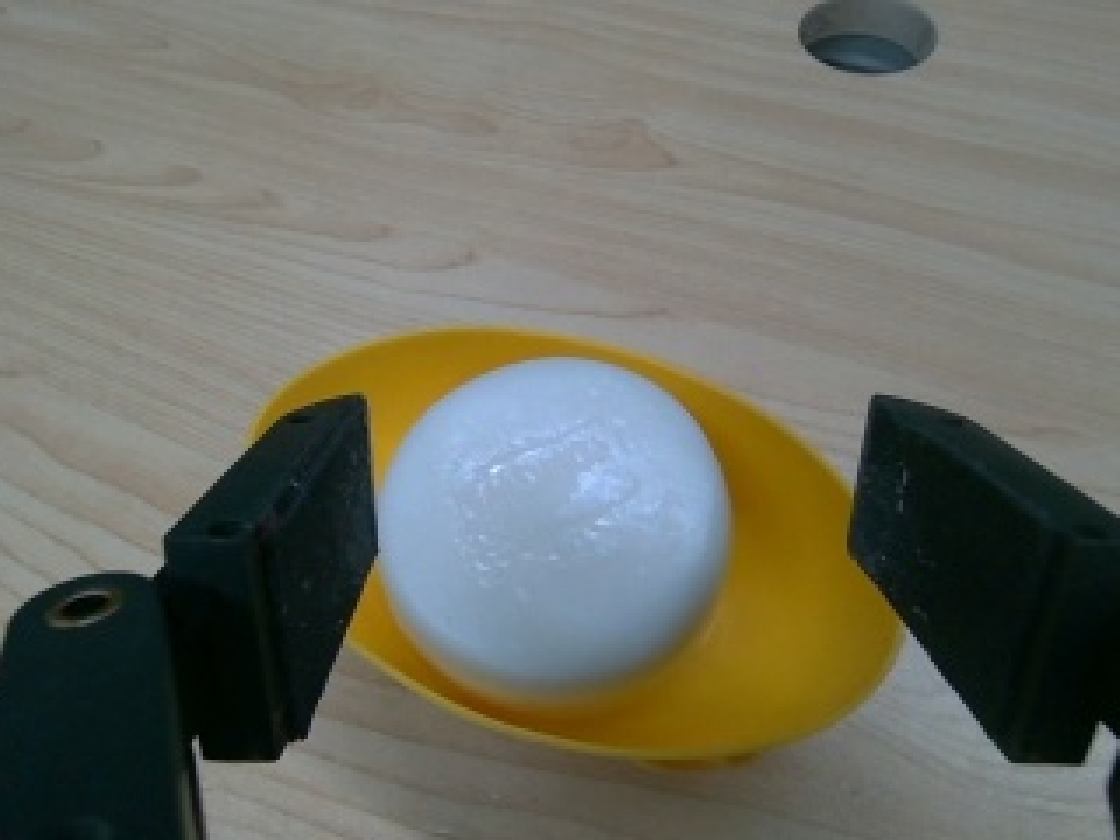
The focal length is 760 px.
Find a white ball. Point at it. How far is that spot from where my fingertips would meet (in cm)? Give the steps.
Where the fingertips would meet: at (612, 464), depth ≈ 11.2 cm
White ball: at (558, 526), depth ≈ 13.2 cm
Ahead = object depth - fingertip depth = 13.2 - 11.2 = 2.0 cm
Right of the fingertips ≈ -0.8 cm
Down from the fingertips ≈ 1.2 cm
Total distance = √(ahead² + right² + down²) = √(2.0² + (-0.8)² + 1.2²) = 2.5 cm
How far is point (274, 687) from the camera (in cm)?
7.1
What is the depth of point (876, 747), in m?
0.166
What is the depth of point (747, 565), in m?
0.150
